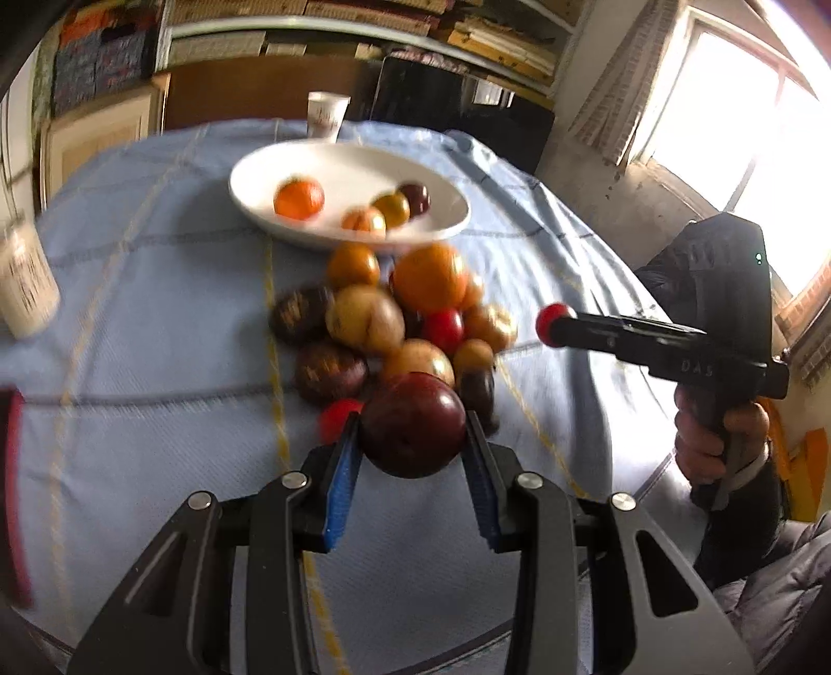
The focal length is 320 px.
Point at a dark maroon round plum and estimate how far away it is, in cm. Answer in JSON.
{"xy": [414, 418], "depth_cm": 10.1}
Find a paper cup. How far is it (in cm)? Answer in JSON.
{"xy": [327, 108], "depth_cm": 40.8}
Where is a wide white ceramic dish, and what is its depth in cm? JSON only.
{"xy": [353, 174], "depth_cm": 37.2}
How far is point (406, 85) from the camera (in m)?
0.992
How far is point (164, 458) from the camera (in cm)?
12.5
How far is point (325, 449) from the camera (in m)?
0.096
